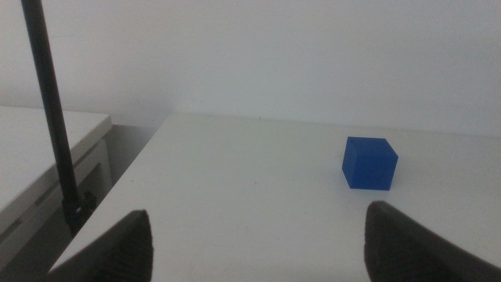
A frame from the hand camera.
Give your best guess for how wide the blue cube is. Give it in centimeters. 7
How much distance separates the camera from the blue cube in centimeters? 45
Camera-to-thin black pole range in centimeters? 44
